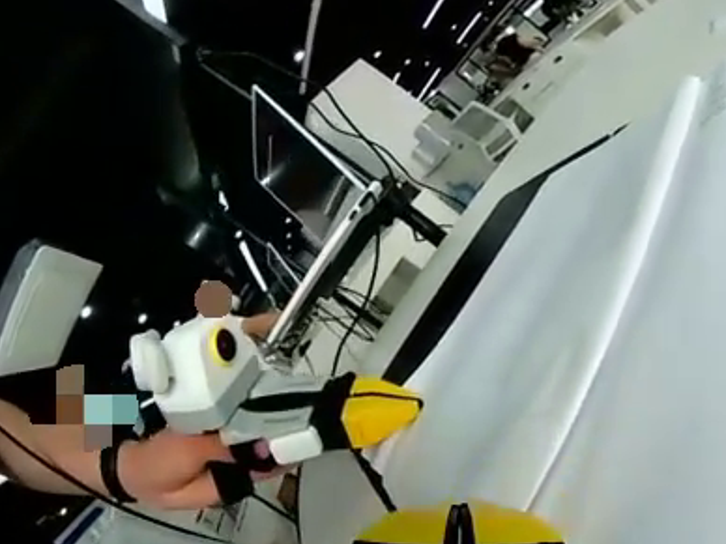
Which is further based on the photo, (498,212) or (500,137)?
(500,137)

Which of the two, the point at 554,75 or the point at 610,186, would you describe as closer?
the point at 610,186

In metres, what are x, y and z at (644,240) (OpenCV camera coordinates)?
(0.108, -0.017, 0.126)

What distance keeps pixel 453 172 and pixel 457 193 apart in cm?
24.4

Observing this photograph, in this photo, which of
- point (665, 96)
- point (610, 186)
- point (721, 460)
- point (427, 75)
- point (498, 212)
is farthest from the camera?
point (427, 75)

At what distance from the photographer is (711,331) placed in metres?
0.071

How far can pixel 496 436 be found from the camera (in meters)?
0.137

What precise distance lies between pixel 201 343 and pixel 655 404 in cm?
23.8

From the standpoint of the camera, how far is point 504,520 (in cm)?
8.1

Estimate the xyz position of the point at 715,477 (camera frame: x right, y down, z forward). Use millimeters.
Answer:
(69, 39, 47)

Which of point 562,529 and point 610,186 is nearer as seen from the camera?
point 562,529

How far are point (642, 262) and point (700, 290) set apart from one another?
3.7cm

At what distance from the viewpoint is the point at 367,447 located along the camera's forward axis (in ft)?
0.860

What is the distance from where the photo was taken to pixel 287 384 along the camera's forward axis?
27.7 centimetres

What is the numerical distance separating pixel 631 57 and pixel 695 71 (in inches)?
10.53

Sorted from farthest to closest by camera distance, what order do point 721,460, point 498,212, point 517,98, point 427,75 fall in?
point 427,75 → point 517,98 → point 498,212 → point 721,460

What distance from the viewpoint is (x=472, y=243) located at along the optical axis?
41.5 centimetres

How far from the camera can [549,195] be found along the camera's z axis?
294mm

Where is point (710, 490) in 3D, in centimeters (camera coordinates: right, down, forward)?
(6.7, 4.2, 4.6)

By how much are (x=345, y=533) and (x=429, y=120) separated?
3.854 meters

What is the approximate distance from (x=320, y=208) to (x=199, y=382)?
510 millimetres

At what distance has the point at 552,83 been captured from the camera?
2225mm

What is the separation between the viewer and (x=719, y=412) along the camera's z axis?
5.6 cm
